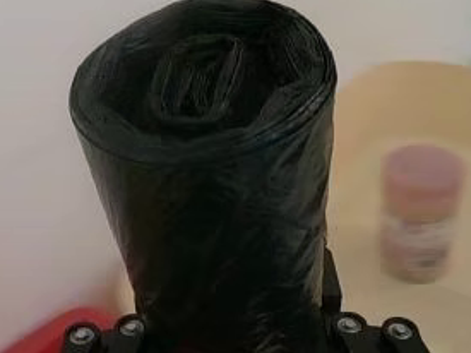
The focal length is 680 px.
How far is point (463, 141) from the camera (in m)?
0.57
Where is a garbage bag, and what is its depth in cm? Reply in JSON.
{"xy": [218, 204], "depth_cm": 11.1}
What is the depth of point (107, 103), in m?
0.12
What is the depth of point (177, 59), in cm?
12.9
